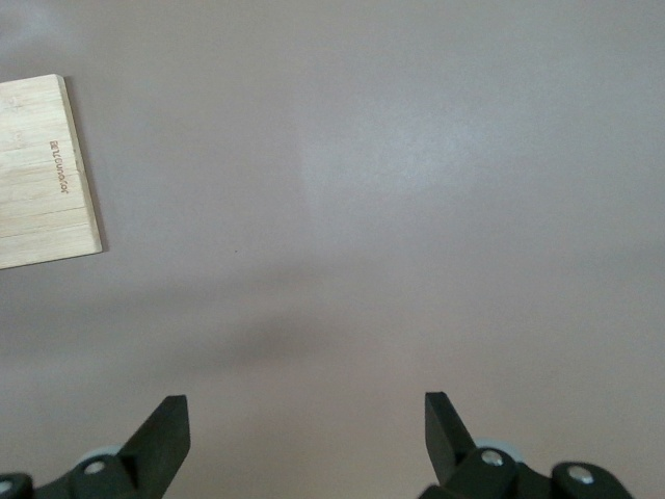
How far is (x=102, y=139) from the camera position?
21.13 inches

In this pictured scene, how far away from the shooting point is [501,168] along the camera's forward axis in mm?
535

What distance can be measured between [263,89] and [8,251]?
0.40 metres

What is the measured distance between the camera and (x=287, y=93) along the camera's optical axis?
528mm

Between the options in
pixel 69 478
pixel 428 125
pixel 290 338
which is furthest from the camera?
pixel 290 338

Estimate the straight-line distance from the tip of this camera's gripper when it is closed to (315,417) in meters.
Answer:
0.45

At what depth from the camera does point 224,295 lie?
1.835 feet

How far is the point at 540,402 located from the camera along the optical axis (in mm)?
572

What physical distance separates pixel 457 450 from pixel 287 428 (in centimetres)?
52.0

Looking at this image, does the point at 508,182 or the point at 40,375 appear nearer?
the point at 508,182

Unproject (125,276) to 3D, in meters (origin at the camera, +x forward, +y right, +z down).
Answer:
(0.557, -0.292, 0.035)

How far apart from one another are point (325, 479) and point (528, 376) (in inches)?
12.99

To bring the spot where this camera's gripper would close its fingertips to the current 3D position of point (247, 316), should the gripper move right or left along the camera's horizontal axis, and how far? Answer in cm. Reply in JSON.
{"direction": "left", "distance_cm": 11.1}

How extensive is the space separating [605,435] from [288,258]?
1.714 ft

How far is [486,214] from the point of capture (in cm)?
54.3

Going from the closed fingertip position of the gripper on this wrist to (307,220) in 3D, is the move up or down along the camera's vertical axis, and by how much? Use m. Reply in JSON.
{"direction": "up", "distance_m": 0.101}

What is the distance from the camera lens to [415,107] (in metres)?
0.53

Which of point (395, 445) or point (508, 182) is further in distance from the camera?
point (395, 445)

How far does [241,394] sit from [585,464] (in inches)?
21.23

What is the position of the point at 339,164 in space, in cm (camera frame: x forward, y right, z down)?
(53.8, 0.6, -11.5)

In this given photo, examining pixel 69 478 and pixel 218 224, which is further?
pixel 218 224

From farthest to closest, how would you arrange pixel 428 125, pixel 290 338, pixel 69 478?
pixel 290 338 > pixel 428 125 > pixel 69 478

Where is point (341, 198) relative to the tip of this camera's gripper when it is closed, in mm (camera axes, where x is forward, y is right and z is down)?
(379, 19, -131)

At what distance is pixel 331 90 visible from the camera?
0.53 m

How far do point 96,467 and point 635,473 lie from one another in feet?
2.43

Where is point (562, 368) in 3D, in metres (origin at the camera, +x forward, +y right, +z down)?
(0.566, 0.323, 0.167)

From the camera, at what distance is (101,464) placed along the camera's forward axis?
0.10 meters
